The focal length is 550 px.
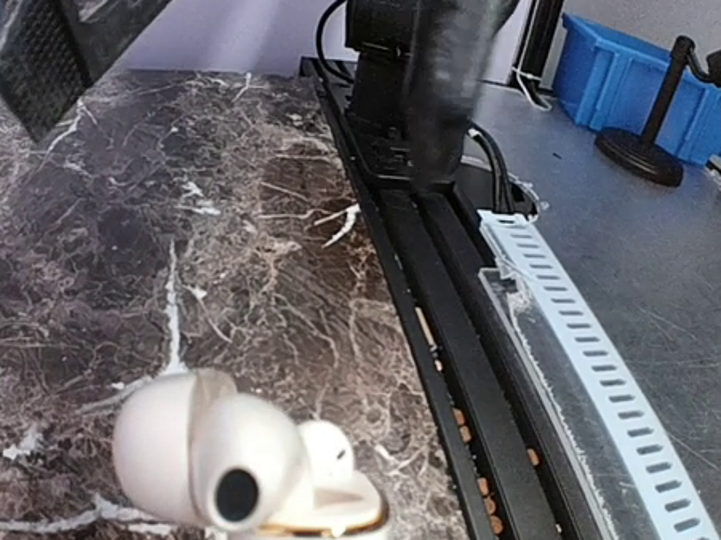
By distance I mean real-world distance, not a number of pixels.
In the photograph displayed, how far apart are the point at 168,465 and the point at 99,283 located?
225 mm

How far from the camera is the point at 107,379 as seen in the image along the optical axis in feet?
0.694

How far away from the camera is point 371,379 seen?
0.246 meters

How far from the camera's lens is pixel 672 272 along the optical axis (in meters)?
0.382

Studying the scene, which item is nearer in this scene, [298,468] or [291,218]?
[298,468]

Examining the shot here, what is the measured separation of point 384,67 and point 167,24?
304mm

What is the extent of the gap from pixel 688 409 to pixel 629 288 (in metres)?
0.106

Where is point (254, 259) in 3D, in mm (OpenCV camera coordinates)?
(-58, -6, 298)

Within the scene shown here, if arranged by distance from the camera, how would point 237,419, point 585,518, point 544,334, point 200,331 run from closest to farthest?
point 237,419 → point 585,518 → point 200,331 → point 544,334

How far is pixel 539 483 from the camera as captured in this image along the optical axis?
22.6cm

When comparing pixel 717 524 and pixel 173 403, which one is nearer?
pixel 173 403

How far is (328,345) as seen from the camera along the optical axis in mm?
256

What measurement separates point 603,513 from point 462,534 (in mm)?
66

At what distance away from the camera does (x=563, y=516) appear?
0.680 ft

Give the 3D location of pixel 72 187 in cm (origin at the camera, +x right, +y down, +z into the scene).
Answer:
(-18.5, -5.5, 31.9)

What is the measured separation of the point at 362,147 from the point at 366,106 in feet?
0.145

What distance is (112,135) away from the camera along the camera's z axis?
386 mm

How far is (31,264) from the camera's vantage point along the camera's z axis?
255mm

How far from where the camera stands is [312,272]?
0.298 meters

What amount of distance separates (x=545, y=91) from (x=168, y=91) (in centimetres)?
48.5

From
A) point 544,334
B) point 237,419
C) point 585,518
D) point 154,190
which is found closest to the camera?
point 237,419

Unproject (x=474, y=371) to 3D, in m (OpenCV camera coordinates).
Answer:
(0.056, 0.049, 0.262)

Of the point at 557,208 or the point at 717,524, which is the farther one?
the point at 557,208
